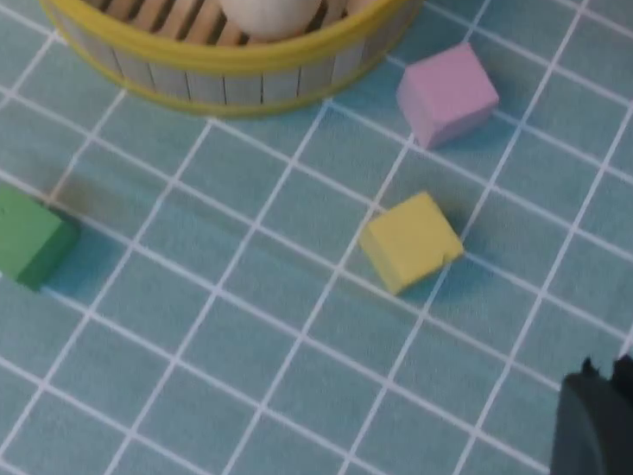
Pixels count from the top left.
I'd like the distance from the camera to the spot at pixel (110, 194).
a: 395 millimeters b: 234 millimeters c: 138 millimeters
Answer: a: 395 millimeters
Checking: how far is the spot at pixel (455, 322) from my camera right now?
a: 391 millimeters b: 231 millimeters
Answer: a: 391 millimeters
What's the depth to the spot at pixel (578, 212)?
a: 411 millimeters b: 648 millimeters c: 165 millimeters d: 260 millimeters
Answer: a: 411 millimeters
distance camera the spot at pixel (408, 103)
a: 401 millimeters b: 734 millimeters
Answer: a: 401 millimeters
